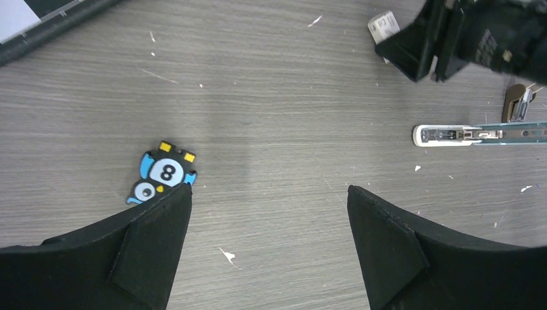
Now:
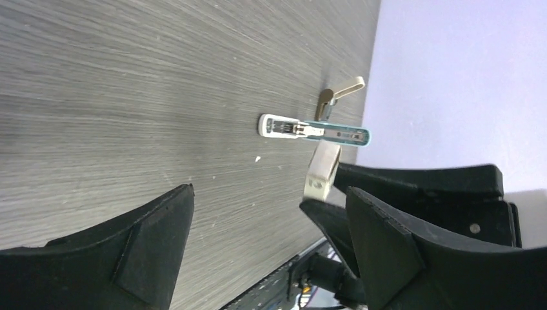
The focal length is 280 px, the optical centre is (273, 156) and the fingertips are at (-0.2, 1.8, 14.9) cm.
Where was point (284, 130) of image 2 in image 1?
[446, 137]
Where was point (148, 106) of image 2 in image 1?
[308, 132]
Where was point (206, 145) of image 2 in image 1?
[358, 157]
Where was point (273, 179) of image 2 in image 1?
[443, 189]
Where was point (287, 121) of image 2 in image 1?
[447, 129]
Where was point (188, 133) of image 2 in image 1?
[340, 149]
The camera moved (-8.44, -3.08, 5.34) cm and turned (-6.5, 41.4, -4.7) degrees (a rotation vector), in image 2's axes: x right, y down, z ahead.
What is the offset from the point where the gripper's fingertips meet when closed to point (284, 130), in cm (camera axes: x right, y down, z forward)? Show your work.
Same point in image 1: (446, 137)
Lens distortion: small
Corrected for the turn = (446, 137) rotated by (6.5, -41.4, 4.7) degrees = (228, 113)
Parallax in x = 228 − 284 = -56 px
Pixels from centre = 228 − 273 = -45 px
Depth = (focal length × move right − pixels from centre × move ahead) ÷ parallax = (280 × (-8.44) − (-45) × 5.34) ÷ (-56) = (-2363.2 − (-240.3)) ÷ (-56) = -2122.9 ÷ (-56) = 37.9 cm
Right of the camera = (x − centre x) × depth ÷ focal length = (284 − 273) × 37.9 ÷ 280 = 1.5 cm
Down from the camera = (y − centre y) × depth ÷ focal length = (130 − 156) × 37.9 ÷ 280 = -3.5 cm
From the fingertips = (right, down, depth) − fingertips = (1.5, -3.5, 37.9) − (-0.2, 1.8, 14.9) = (1.7, -5.3, 23.0) cm
Is that point where the fingertips would close? no
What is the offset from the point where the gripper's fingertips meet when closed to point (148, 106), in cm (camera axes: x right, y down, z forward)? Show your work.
Same point in image 1: (308, 132)
Lens distortion: small
Corrected for the turn = (308, 132) rotated by (6.5, -41.4, 4.7) degrees = (85, 84)
Parallax in x = 85 − 148 = -63 px
Pixels from centre = 85 − 273 = -188 px
Depth = (focal length × move right − pixels from centre × move ahead) ÷ parallax = (280 × (-8.44) − (-188) × 5.34) ÷ (-63) = (-2363.2 − (-1003.92)) ÷ (-63) = -1359.28 ÷ (-63) = 21.6 cm
Right of the camera = (x − centre x) × depth ÷ focal length = (148 − 273) × 21.6 ÷ 280 = -9.6 cm
Down from the camera = (y − centre y) × depth ÷ focal length = (106 − 156) × 21.6 ÷ 280 = -3.9 cm
From the fingertips = (right, down, depth) − fingertips = (-9.6, -3.9, 21.6) − (-0.2, 1.8, 14.9) = (-9.4, -5.7, 6.7) cm
Is that point where the fingertips would close? no
